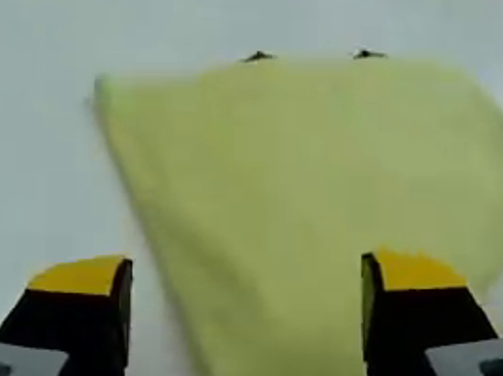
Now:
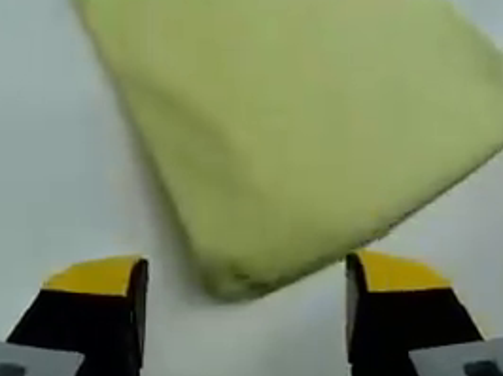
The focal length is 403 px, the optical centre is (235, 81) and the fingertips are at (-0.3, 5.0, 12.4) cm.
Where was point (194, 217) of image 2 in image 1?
[224, 375]
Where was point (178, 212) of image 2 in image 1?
[210, 373]
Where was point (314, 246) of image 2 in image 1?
out of view
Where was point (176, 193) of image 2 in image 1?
[210, 357]
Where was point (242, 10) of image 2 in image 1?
[270, 120]
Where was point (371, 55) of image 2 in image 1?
[396, 164]
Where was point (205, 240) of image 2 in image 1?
out of view
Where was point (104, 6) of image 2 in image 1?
[128, 117]
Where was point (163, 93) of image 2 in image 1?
[190, 229]
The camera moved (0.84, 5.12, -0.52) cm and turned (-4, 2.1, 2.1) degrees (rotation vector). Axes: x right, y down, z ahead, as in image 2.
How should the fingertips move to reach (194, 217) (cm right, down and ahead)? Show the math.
Match in image 1: (224, 375)
Lens distortion: too large to triangulate
Depth by eye ~ 13.9 cm
Right of the camera ~ -1.5 cm
Down from the camera ~ 4.9 cm
From the fingertips = (right, down, depth) - fingertips = (-1.5, 4.9, 13.9) - (-0.3, 5.0, 12.4) = (-1.2, -0.1, 1.5) cm
Would closing now pinch that exact spot? maybe
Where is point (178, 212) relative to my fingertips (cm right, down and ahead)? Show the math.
Match in image 1: (210, 373)
Lens distortion: too large to triangulate
Depth by eye ~ 14.0 cm
Right of the camera ~ -2.1 cm
Down from the camera ~ 4.8 cm
From the fingertips = (right, down, depth) - fingertips = (-2.1, 4.8, 14.0) - (-0.3, 5.0, 12.4) = (-1.8, -0.2, 1.6) cm
Would closing now pinch that exact spot? no
